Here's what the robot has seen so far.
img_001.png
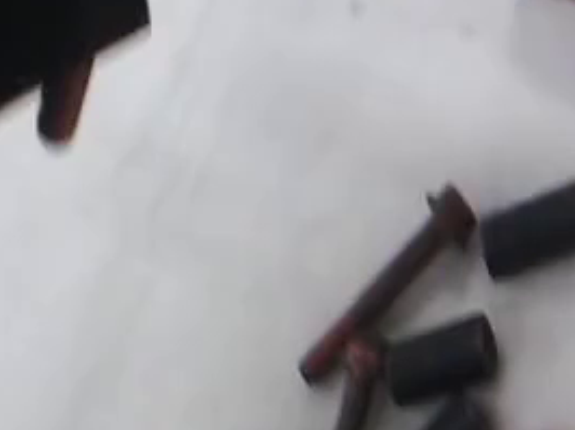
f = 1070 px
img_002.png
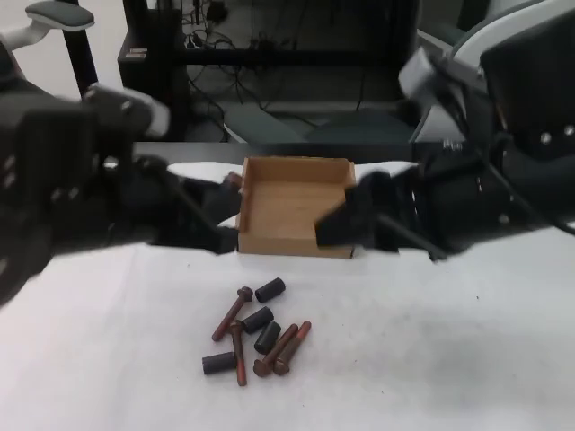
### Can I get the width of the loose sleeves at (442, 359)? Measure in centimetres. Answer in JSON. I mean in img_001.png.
{"answer_cm": 2.0}

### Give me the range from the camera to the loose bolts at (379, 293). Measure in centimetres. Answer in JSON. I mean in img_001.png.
{"answer_cm": 34.2}

